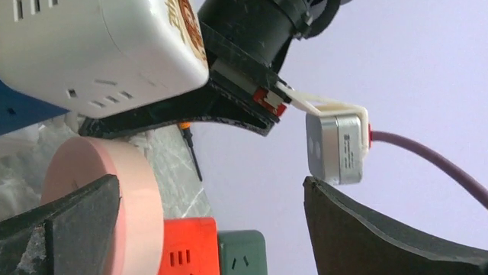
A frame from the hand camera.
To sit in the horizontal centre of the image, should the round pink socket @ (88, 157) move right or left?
right

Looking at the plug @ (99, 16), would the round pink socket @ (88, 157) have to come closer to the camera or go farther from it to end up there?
closer

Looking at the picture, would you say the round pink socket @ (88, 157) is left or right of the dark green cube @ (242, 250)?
left

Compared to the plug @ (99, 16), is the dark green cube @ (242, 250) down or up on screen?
down

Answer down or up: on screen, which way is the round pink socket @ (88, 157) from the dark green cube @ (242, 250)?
up

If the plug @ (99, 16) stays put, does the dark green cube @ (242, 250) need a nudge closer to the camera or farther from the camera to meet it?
closer

